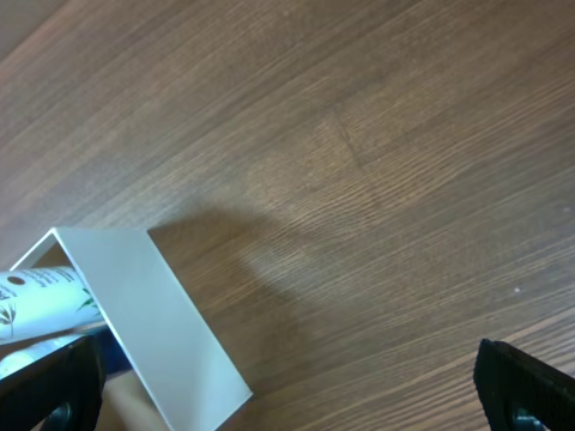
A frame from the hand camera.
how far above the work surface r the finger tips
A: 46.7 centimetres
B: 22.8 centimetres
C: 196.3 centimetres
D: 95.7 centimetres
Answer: B
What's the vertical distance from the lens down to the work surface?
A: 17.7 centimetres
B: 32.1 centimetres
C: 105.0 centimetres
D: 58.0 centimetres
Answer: B
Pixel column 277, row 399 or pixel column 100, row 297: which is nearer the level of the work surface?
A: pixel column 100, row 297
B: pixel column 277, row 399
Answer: B
